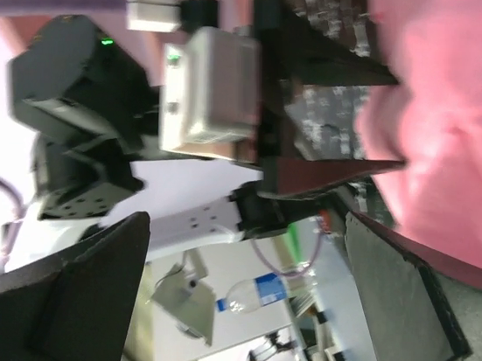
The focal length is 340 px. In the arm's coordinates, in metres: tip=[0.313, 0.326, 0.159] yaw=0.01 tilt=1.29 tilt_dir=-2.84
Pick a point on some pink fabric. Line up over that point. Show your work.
Pink fabric: at (463, 134)
Going straight down, the gripper lands at: (471, 147)
Offset right in the image ≈ -0.008 m
Offset up in the image ≈ 0.000 m
Image right, in the arm's axes = (cos(yaw), sin(yaw)) = (cos(0.01), sin(0.01)) = (1.000, 0.010)
Image up, in the arm's axes = (-sin(yaw), cos(yaw)) = (-0.010, 1.000)
Move = offset right * image right + offset up * image up = -0.008 * (1.000, 0.010) + 0.000 * (-0.010, 1.000) = (-0.008, 0.000) m
Target = tip + move = (0.313, 0.326) + (-0.008, 0.000) = (0.305, 0.326) m
Distance to move = sqrt((-0.008)^2 + 0.000^2) = 0.008 m
Lined up before moving (within 0.02 m)? 0.008 < 0.02, so yes
